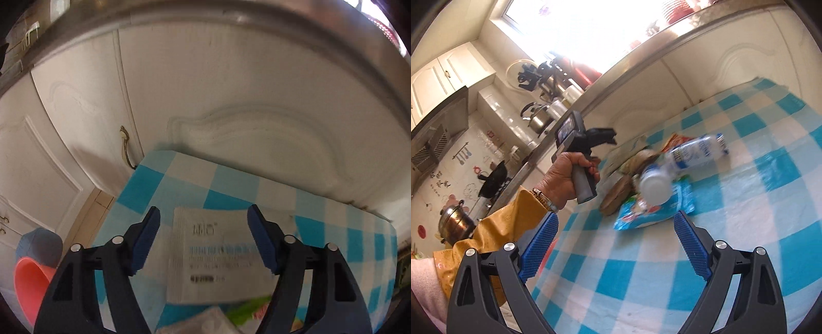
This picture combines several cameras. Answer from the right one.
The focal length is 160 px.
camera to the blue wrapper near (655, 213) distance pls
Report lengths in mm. 201 mm
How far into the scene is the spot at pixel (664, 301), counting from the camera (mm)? 115 mm
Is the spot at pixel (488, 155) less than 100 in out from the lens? yes
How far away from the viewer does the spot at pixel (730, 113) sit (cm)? 24.4 cm
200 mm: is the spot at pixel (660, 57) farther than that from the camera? yes
